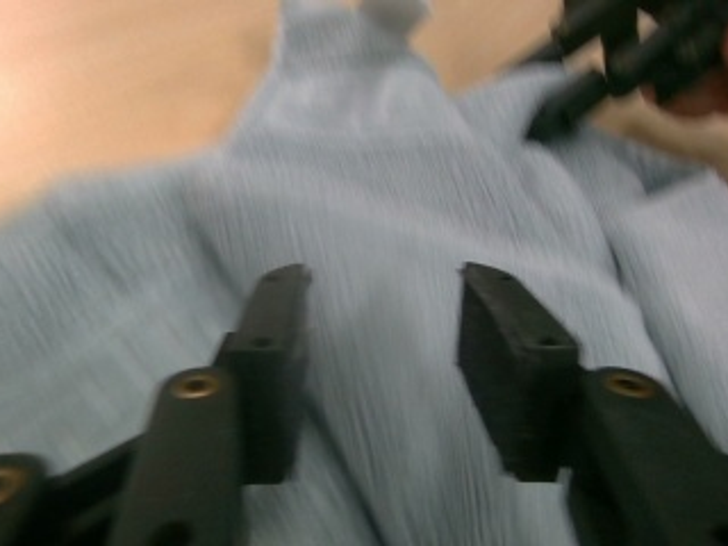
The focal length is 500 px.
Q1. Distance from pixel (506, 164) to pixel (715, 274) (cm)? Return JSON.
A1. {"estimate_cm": 10.5}

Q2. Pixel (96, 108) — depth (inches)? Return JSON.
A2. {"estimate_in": 7.8}

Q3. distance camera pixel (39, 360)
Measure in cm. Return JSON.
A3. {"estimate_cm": 13.1}

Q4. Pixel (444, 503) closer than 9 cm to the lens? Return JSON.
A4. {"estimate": false}

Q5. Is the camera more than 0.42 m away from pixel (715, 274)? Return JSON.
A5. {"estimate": false}

